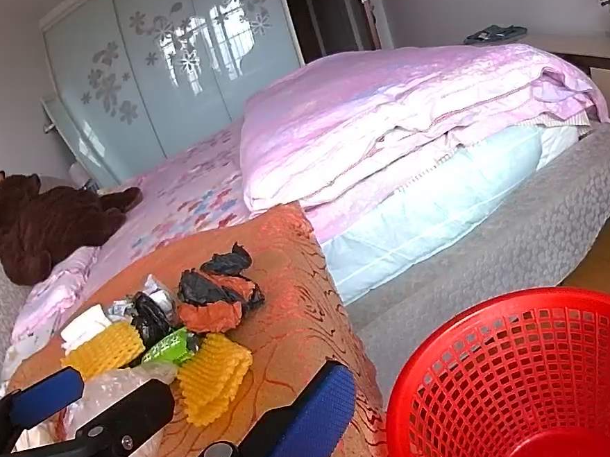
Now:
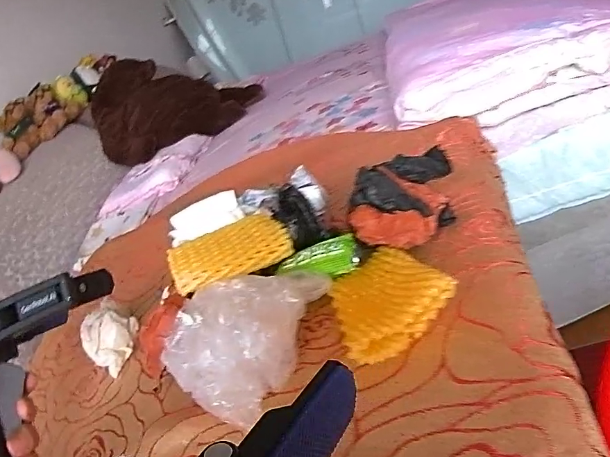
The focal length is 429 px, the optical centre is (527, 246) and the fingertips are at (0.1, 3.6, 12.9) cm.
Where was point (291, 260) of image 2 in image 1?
[148, 354]
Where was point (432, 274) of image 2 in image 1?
[235, 349]
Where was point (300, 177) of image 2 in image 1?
[150, 284]
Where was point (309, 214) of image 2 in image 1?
[157, 315]
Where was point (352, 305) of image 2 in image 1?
[191, 383]
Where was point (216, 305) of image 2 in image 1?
[93, 394]
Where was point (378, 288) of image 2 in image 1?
[206, 366]
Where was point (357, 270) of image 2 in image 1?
[195, 355]
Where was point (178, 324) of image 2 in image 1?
[70, 412]
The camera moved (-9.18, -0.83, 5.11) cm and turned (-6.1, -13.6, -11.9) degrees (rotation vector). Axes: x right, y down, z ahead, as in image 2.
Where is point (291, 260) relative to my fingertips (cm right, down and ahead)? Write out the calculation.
Match in image 1: (148, 354)
Lens distortion: too large to triangulate
Depth by eye ≈ 24.7 cm
Right of the camera ≈ -15.2 cm
Down from the camera ≈ 0.9 cm
Offset = (right, down, depth) - fingertips = (-15.2, 0.9, 24.7) - (0.1, 3.6, 12.9) = (-15.3, -2.7, 11.8) cm
Between the fingers? no
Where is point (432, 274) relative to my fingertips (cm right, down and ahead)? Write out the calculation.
Match in image 1: (235, 349)
Lens distortion: too large to triangulate
Depth by eye ≈ 22.4 cm
Right of the camera = (x - centre x) × depth / focal length = (432 - 527) × 22.4 / 429 = -5.0 cm
Down from the camera = (y - centre y) × depth / focal length = (274 - 246) × 22.4 / 429 = 1.5 cm
Offset = (right, down, depth) - fingertips = (-5.0, 1.5, 22.4) - (0.1, 3.6, 12.9) = (-5.1, -2.1, 9.5) cm
Between the fingers? no
